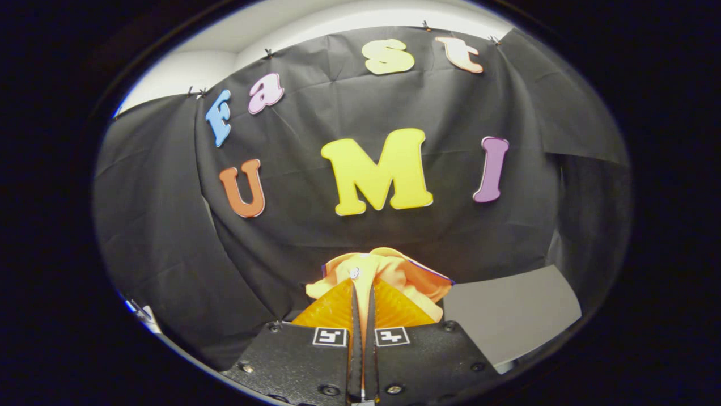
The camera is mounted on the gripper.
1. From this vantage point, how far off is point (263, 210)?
77.1 cm
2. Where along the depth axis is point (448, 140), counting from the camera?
54.7 cm
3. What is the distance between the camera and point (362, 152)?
60.7 cm
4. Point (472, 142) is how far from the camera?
53.1 cm
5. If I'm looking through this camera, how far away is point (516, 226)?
59.4 cm
